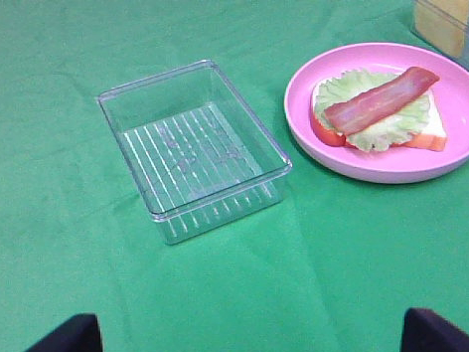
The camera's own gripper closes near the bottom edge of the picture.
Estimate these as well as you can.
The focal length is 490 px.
With respect to the fingers, the lettuce @ (397, 128) is located on the right.
For the tool tip to get to the strip @ (374, 104), move it 13.4 centimeters to the right, 0.0 centimeters up and 41.1 centimeters forward.
For the fingertips to be even with the lettuce @ (397, 128), the arm must advance 38.9 centimeters.
